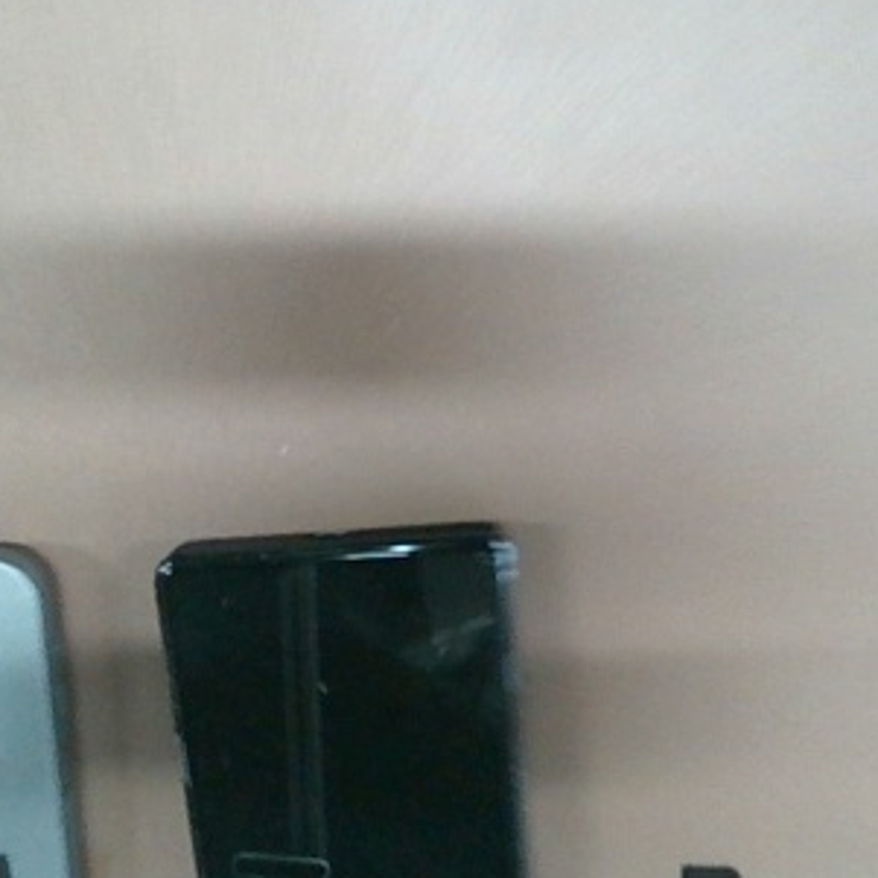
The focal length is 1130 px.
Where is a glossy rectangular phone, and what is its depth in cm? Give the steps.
Location: (345, 678)
Edges: (199, 861), (519, 848)
Apparent size = √((519 - 199)² + (861 - 848)²) = 320 px
Real size ≈ 6.6 cm
Depth = focal length × real size / apparent size = 1130 × 6.6 / 320 = 23.3 cm
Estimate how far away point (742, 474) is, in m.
0.218
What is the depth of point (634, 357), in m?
0.213
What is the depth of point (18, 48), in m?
0.202
